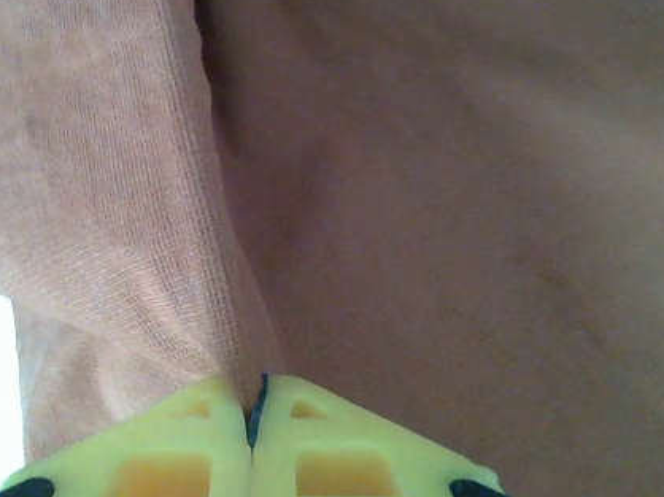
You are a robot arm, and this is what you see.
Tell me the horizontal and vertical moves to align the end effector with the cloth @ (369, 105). 3.0 cm to the right / 1.9 cm up
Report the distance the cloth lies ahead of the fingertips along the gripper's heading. about 8.2 cm
